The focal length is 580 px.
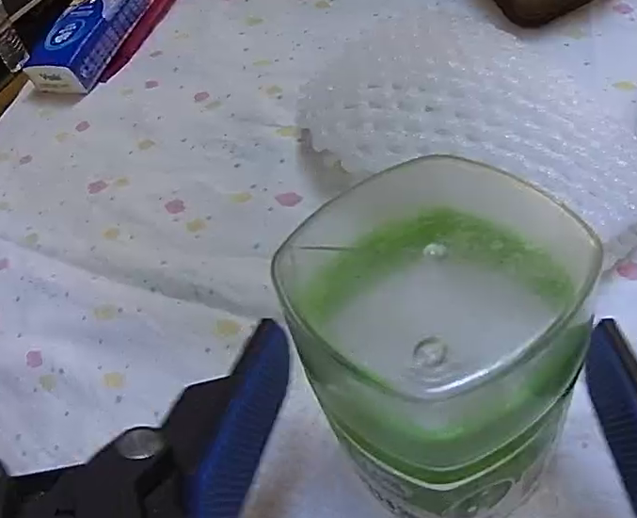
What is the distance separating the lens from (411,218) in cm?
10.5

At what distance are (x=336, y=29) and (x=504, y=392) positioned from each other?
0.230 m

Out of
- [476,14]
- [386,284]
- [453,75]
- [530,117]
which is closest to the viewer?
[386,284]

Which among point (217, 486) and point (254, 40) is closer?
point (217, 486)

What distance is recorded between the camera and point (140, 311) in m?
0.200

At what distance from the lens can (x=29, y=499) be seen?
3.02 inches

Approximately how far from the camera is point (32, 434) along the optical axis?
181mm

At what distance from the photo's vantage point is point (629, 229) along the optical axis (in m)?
0.156

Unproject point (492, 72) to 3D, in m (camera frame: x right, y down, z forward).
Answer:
(0.063, -0.068, 0.199)

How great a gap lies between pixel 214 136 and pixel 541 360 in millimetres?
192

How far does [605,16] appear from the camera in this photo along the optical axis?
223 millimetres

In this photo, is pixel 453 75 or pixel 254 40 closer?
pixel 453 75

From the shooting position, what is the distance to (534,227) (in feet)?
0.317

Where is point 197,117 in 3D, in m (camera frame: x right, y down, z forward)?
(-0.058, -0.064, 0.261)

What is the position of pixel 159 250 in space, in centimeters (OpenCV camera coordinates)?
(-6.1, -0.2, 21.6)

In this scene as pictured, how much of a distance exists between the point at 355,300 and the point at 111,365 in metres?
0.125

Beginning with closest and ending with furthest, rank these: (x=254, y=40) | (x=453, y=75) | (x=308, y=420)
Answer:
(x=308, y=420)
(x=453, y=75)
(x=254, y=40)

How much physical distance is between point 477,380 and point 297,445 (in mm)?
83

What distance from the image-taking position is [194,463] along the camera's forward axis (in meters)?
0.080

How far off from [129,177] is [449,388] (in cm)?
20.1

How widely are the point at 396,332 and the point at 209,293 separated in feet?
0.381

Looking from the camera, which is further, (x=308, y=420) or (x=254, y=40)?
(x=254, y=40)

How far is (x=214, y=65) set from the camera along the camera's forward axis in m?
0.283
